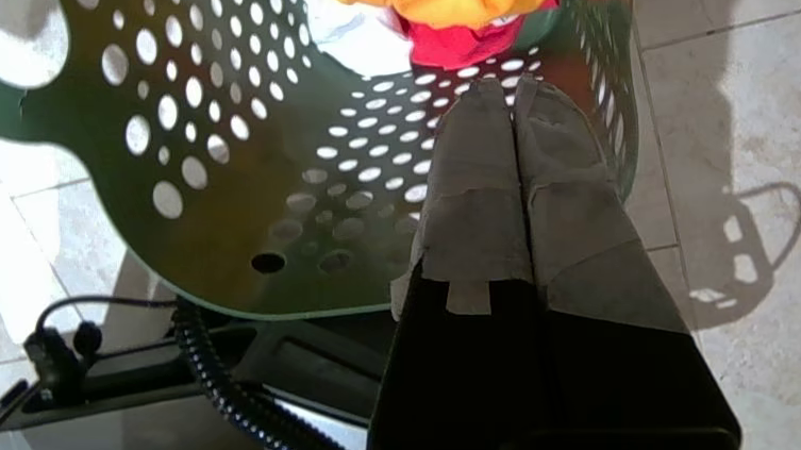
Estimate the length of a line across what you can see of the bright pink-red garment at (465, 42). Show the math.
Physical span ≈ 8.6 cm
Edge pixels: (412, 43), (512, 42)
Span in pixels = √((512 − 412)² + (43 − 42)²) = 100 px
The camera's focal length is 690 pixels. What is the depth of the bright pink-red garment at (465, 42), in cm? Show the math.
Depth = focal length × physical span ÷ span in pixels = 690 × 8.6 ÷ 100 = 59.3 cm
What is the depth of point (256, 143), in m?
0.475
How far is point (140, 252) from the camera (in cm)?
35.7
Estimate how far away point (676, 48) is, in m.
0.596
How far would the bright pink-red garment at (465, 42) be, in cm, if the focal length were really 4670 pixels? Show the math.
Depth = focal length × physical span ÷ span in pixels = 4670 × 8.6 ÷ 100 = 401.6 cm
